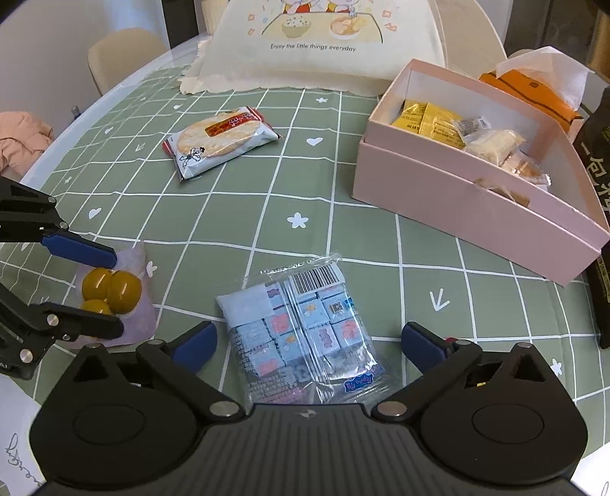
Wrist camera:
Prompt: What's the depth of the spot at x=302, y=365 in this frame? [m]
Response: Approx. 0.132 meters

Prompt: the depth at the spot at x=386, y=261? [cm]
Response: Approx. 17.9 centimeters

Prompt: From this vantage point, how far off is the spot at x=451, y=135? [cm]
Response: Approx. 22.9 centimeters

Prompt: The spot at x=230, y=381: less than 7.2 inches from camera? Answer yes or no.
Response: Yes

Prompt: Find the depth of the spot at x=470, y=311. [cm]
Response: Approx. 15.7 centimeters

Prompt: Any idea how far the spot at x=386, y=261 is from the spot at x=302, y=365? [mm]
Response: Approx. 87 millimeters

